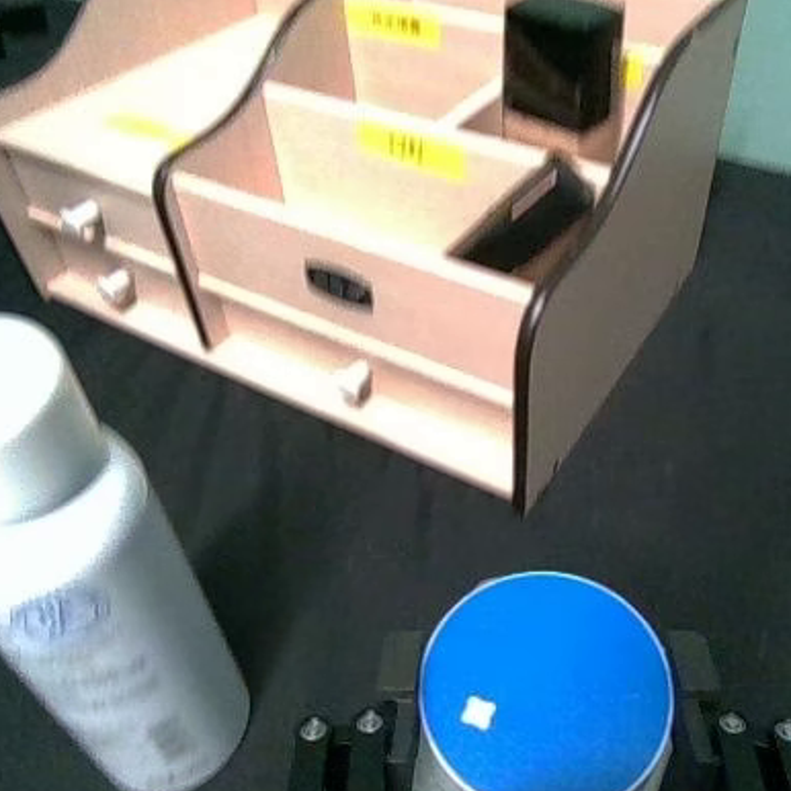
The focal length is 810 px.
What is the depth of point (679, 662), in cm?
15.3
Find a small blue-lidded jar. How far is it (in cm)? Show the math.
Position in the image: (544, 703)
Edges: (416, 692), (673, 736)
Size in the image = √((673 − 416)² + (736 − 692)²) = 261 px
Physical size ≈ 4.7 cm
Distance = focal length × physical size / size in the image = 810 × 4.7 / 261 = 14.6 cm
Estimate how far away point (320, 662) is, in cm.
26.3
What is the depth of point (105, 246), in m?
0.362
